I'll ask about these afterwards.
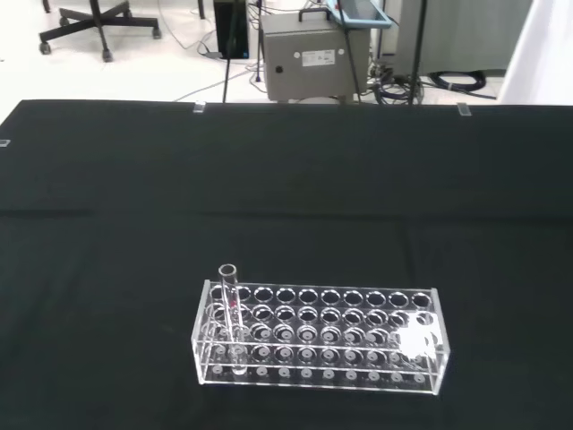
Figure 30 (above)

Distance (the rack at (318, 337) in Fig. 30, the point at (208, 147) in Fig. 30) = 47.2 centimeters
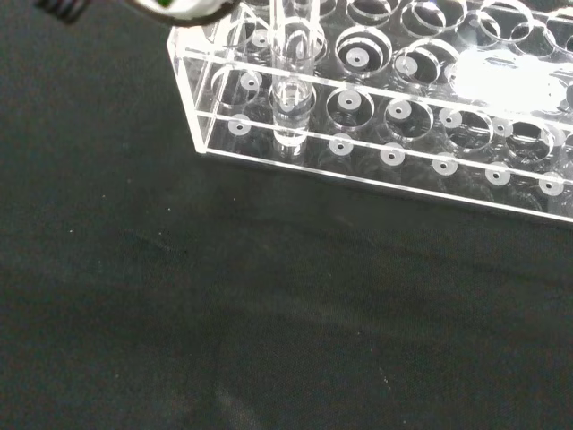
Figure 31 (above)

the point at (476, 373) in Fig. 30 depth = 59.3 centimeters
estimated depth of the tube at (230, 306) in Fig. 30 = 52.8 centimeters
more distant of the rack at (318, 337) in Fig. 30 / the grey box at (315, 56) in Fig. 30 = the grey box
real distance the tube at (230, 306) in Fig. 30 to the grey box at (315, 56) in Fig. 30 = 162.3 centimeters
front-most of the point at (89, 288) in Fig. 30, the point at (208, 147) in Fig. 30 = the point at (89, 288) in Fig. 30
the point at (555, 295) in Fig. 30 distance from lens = 68.1 centimeters
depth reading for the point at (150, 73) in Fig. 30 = 266.3 centimeters
